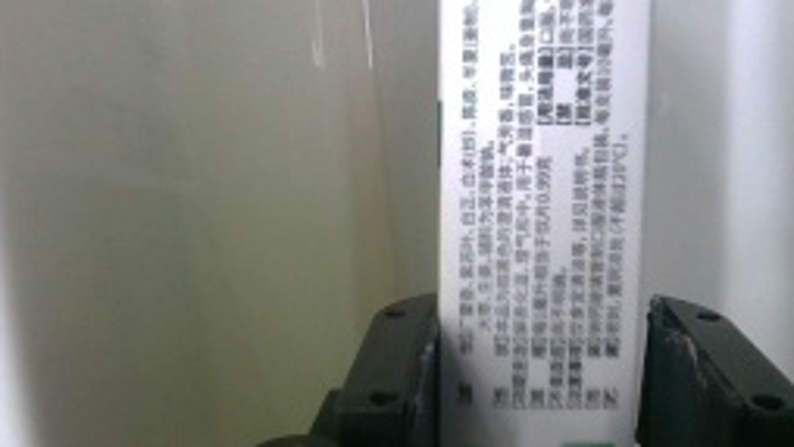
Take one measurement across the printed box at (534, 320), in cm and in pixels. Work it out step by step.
Actual span ~ 2.6 cm
Opposite edges: (440, 319), (637, 323)
Span in pixels = sqrt((637 - 440)**2 + (323 - 319)**2) = 197 px
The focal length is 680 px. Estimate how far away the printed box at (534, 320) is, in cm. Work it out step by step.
Depth = focal length * actual span / span in pixels = 680 * 2.6 / 197 = 9.0 cm
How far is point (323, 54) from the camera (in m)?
0.187
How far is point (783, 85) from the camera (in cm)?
17.3
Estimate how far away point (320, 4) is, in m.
0.184
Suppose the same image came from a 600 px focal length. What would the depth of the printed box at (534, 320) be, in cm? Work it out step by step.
Depth = focal length * actual span / span in pixels = 600 * 2.6 / 197 = 7.9 cm
